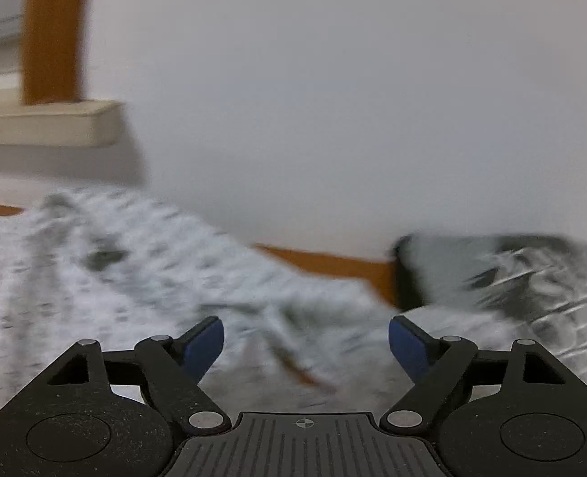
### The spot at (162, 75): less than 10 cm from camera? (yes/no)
No.

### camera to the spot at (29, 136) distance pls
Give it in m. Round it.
Maybe 0.21 m.

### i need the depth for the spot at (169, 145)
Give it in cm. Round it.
Maybe 26 cm.

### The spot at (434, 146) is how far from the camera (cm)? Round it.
27 cm, roughly.

